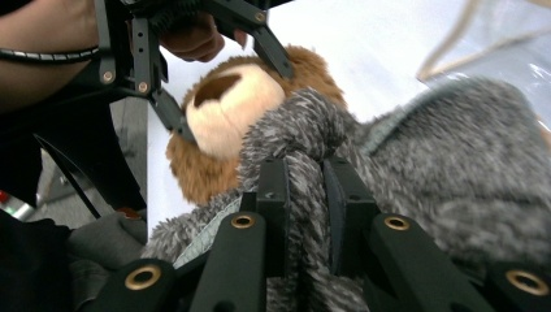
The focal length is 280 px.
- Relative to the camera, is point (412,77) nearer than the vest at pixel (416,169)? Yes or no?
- No
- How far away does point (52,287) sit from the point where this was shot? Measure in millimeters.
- 242 millimeters
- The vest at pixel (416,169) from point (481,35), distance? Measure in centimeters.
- 32.8 centimeters
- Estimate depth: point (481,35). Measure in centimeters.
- 32.9 centimeters
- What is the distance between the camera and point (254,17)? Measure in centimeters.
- 17.7 centimeters
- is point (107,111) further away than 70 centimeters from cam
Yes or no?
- No
